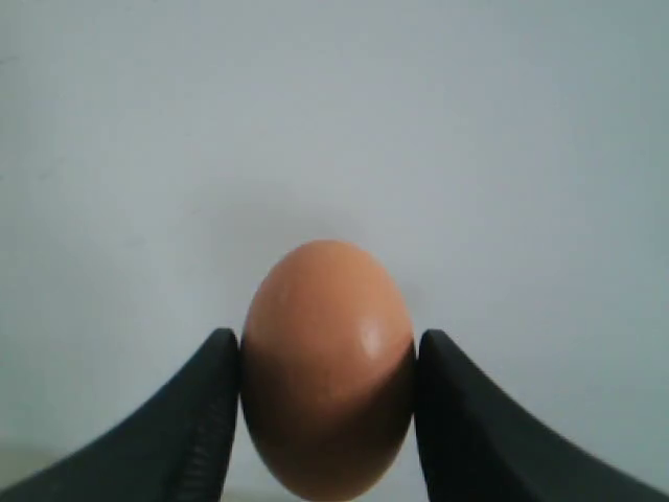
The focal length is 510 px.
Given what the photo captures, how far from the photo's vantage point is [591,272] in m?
0.388

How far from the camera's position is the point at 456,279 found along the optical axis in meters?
0.429

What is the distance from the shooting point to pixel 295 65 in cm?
42.0

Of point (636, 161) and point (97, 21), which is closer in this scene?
point (636, 161)

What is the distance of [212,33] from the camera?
433mm

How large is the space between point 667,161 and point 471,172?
128 millimetres

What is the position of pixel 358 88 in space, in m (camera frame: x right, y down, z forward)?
(0.020, -0.112, 0.410)

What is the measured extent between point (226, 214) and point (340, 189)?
0.420ft

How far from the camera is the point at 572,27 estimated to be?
35.0cm

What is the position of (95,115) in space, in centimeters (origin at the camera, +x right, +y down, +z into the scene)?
(-23.1, -11.1, 50.6)

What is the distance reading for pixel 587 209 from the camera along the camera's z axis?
379mm

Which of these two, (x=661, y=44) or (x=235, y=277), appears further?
(x=235, y=277)

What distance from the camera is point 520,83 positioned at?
1.214ft

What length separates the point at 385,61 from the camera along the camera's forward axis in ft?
1.298

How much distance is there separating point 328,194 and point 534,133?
17.2 cm

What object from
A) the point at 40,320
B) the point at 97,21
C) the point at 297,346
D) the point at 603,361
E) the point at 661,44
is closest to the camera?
the point at 297,346

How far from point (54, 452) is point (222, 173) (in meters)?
0.536

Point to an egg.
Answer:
(325, 396)
